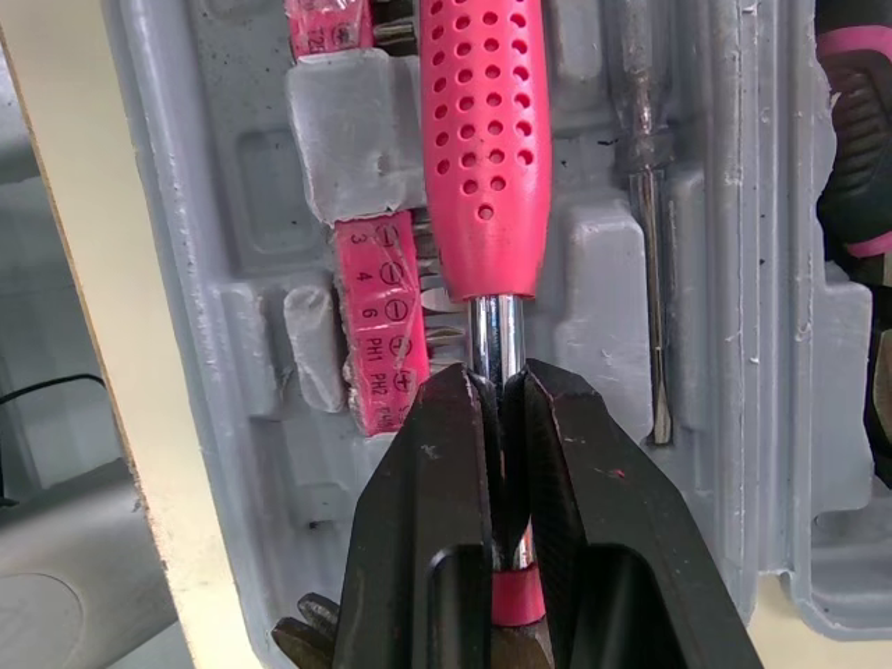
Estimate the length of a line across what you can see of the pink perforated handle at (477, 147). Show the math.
True size ≈ 2.2 cm
Opposite edges: (423, 150), (549, 145)
Apparent size = √((549 − 423)² + (150 − 145)²) = 126 px
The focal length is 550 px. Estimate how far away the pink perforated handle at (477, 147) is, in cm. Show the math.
Distance = focal length × true size / apparent size = 550 × 2.2 / 126 = 9.6 cm
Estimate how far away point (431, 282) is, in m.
0.116
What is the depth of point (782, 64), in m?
0.101
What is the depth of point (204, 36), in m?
0.113
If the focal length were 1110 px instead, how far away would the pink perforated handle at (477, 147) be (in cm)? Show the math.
Distance = focal length × true size / apparent size = 1110 × 2.2 / 126 = 19.4 cm
